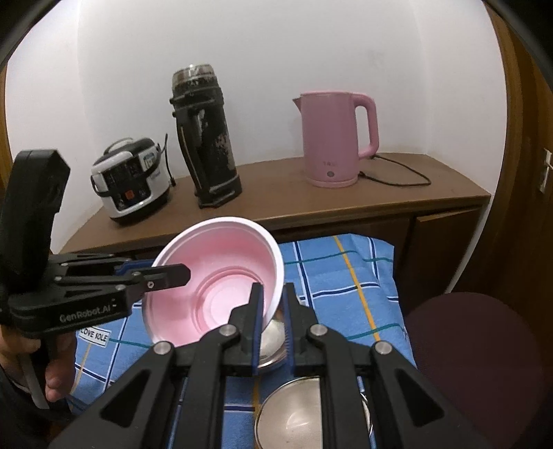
Where along the depth axis is the point at (417, 190), counting from the camera? Measure in centimetres. Use a full sentence.
Answer: Relative to the camera, the point at (417, 190) sits at a depth of 42.8 cm.
Where along the depth axis is the point at (320, 182), counting from the camera? Measure in centimetres. Use a full sentence.
Answer: Relative to the camera, the point at (320, 182) sits at a depth of 48.7 cm.
Where along the depth axis is the point at (220, 155), counting from the camera? Measure in centimetres. Use a full sentence.
Answer: Relative to the camera, the point at (220, 155) sits at a depth of 43.6 cm.
